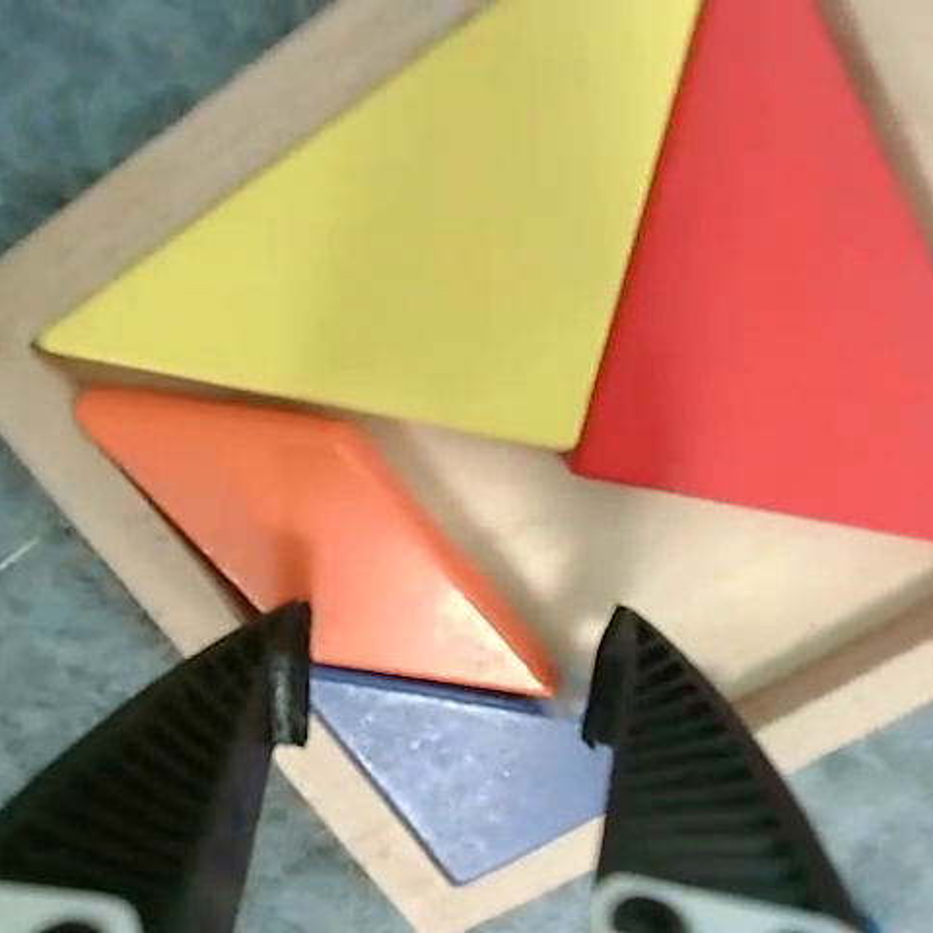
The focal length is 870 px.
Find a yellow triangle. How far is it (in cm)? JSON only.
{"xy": [455, 234], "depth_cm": 10.3}
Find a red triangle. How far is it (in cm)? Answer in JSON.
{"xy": [788, 292], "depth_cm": 10.6}
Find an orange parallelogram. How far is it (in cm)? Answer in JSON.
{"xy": [323, 523], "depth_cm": 11.6}
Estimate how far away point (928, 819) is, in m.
0.141
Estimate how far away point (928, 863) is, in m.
0.144
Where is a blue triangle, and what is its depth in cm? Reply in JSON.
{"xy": [469, 768], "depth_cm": 12.8}
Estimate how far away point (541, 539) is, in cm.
12.4
